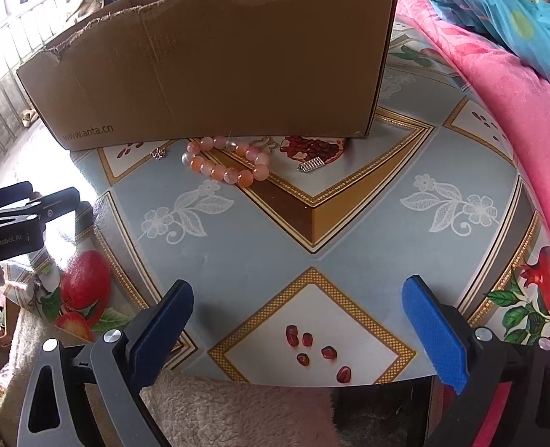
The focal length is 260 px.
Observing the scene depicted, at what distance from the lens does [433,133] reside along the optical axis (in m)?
0.155

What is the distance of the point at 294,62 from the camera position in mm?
126

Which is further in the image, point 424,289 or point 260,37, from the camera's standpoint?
point 260,37

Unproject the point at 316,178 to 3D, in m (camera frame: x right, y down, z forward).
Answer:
(0.025, -0.027, 0.156)

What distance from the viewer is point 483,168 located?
126mm

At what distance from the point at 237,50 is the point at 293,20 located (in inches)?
1.42

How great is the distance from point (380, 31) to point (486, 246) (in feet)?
0.420

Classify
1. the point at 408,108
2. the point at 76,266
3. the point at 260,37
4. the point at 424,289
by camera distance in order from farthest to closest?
1. the point at 408,108
2. the point at 76,266
3. the point at 260,37
4. the point at 424,289

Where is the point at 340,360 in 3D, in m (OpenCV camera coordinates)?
(0.028, 0.062, 0.102)

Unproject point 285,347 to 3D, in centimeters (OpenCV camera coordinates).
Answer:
(0.4, 5.6, 10.8)

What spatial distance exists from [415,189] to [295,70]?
100 millimetres

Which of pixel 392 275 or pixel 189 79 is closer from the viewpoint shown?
pixel 392 275

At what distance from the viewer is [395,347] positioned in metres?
0.099

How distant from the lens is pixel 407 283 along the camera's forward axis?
4.06 inches

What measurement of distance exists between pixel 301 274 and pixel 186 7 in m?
0.153

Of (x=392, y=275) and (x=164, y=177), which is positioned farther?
(x=164, y=177)

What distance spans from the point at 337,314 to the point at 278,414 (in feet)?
0.188

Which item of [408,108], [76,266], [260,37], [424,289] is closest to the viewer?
[424,289]

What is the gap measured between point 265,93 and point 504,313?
0.182 meters

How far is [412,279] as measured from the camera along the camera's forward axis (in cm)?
10.0

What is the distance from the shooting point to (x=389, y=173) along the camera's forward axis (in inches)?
5.89

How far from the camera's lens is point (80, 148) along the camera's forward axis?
0.650 ft

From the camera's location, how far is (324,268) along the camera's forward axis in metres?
0.126
